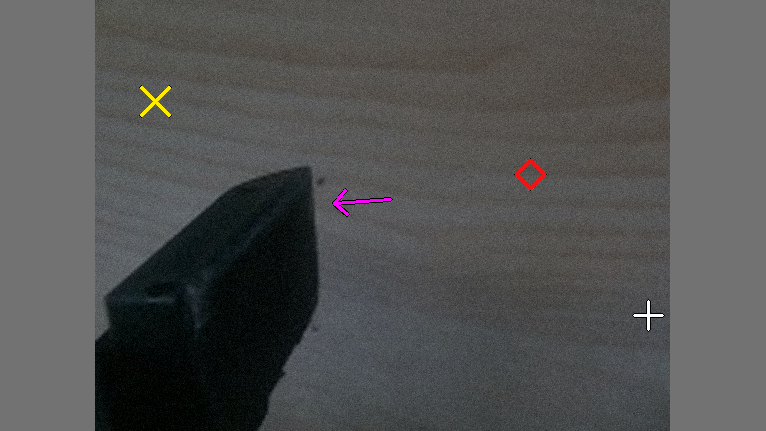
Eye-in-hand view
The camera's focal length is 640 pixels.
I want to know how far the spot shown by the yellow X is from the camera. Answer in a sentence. The distance between the lens and the spot shown by the yellow X is 18.0 centimeters.
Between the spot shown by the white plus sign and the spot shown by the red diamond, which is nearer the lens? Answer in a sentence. The spot shown by the red diamond and the spot shown by the white plus sign differ in depth, and the closer of them is the spot shown by the white plus sign.
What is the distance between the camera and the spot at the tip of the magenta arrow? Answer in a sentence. Looking through the camera, the spot at the tip of the magenta arrow is about 15.2 centimeters away.
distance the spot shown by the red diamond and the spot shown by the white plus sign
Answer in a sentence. The distance separating the spot shown by the red diamond and the spot shown by the white plus sign is roughly 4.4 centimeters.
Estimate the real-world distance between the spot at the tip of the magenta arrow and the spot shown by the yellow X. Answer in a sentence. The spot at the tip of the magenta arrow and the spot shown by the yellow X sit about 6.3 centimeters from each other.
